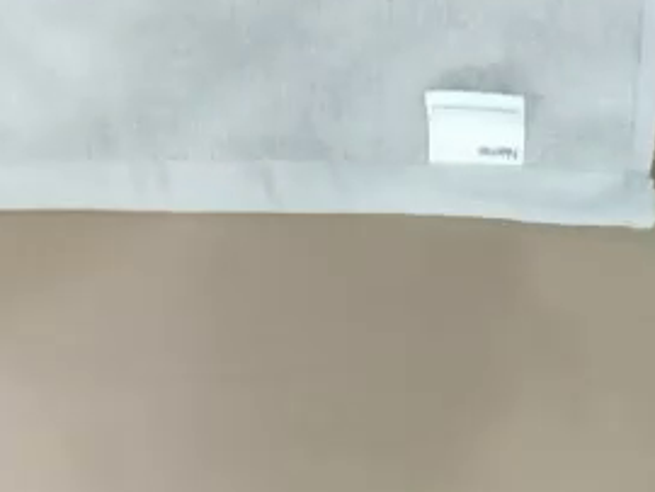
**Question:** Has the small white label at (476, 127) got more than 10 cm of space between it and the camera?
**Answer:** Yes.

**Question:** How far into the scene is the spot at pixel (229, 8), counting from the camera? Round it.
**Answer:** Approximately 29 cm.

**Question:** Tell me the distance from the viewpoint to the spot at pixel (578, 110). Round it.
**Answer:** Approximately 27 cm.

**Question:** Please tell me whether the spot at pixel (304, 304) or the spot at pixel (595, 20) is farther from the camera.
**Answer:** The spot at pixel (304, 304).

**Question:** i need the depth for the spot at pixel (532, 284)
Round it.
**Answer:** Approximately 28 cm.

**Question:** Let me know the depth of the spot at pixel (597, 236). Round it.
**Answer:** Approximately 27 cm.

